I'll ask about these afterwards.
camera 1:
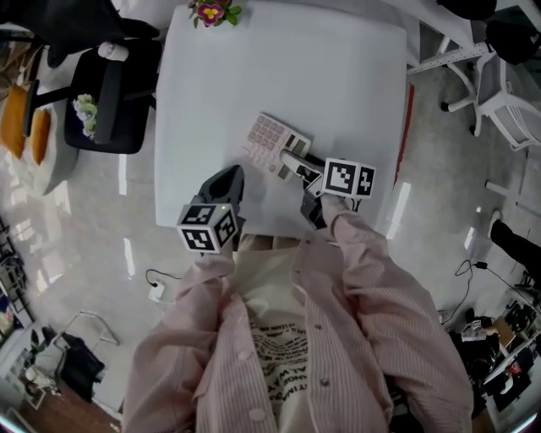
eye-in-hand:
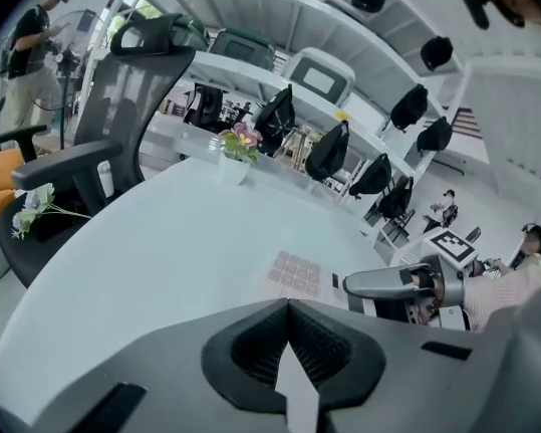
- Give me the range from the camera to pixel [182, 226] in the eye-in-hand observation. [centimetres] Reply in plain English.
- The distance from the camera to pixel [182, 226] in the eye-in-hand observation comes out to 20.9 centimetres.
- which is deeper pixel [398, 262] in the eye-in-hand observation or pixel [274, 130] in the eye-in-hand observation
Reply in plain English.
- Looking at pixel [398, 262] in the eye-in-hand observation and pixel [274, 130] in the eye-in-hand observation, the one further back is pixel [398, 262] in the eye-in-hand observation.
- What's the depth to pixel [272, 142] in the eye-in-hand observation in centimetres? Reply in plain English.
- Judging by eye, pixel [272, 142] in the eye-in-hand observation is 57.6 centimetres from the camera.
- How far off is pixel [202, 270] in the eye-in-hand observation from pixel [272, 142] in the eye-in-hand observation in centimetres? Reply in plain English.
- In the real scene, pixel [272, 142] in the eye-in-hand observation and pixel [202, 270] in the eye-in-hand observation are separated by 55.2 centimetres, point to point.
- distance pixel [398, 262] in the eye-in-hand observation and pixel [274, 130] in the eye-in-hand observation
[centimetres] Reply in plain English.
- The 3D distance between pixel [398, 262] in the eye-in-hand observation and pixel [274, 130] in the eye-in-hand observation comes to 115.9 centimetres.
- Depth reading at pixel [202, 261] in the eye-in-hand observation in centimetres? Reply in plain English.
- The depth of pixel [202, 261] in the eye-in-hand observation is 17.5 centimetres.
